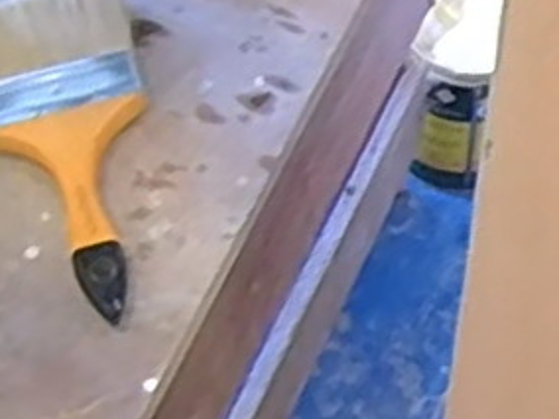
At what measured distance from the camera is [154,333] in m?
0.660

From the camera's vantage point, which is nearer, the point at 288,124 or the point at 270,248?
the point at 288,124

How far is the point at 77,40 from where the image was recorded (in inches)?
29.60

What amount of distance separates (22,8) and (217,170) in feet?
0.541

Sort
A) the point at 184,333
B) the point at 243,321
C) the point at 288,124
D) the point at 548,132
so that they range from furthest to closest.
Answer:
1. the point at 243,321
2. the point at 288,124
3. the point at 184,333
4. the point at 548,132

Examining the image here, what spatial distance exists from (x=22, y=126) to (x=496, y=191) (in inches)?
17.69

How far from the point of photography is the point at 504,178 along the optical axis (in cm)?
30.1

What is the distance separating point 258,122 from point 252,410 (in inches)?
14.58

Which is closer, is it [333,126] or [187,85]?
[187,85]

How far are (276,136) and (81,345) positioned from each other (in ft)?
0.561

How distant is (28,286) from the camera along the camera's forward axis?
0.679m

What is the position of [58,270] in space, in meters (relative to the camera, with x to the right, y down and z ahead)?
(-0.123, 0.034, 0.683)

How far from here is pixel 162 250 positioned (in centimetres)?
68.8

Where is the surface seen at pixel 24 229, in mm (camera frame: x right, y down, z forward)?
(-145, 11, 697)

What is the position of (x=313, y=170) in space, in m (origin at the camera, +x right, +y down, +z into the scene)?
(0.027, -0.031, 0.934)

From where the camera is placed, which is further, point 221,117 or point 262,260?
point 262,260

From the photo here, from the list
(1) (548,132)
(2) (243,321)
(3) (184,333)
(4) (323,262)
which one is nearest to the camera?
(1) (548,132)

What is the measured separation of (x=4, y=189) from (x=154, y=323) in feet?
0.418

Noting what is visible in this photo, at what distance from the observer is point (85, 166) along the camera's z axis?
2.274ft

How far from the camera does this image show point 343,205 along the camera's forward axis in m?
1.158

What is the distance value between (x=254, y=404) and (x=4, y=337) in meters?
0.399

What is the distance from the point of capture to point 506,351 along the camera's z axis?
37.8 cm

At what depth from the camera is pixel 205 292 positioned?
67.3 cm
